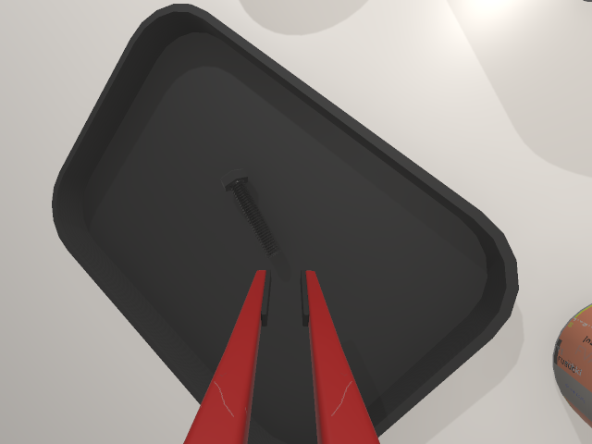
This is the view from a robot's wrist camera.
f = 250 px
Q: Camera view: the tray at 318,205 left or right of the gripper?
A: right
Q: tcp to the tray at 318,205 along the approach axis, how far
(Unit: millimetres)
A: roughly 42 mm
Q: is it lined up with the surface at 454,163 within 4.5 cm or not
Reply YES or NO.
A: NO
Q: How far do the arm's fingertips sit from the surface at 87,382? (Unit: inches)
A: roughly 8.9 in
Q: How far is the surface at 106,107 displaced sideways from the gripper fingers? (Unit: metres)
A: left: 0.126 m
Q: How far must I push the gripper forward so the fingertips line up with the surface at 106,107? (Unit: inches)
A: roughly 3.9 in
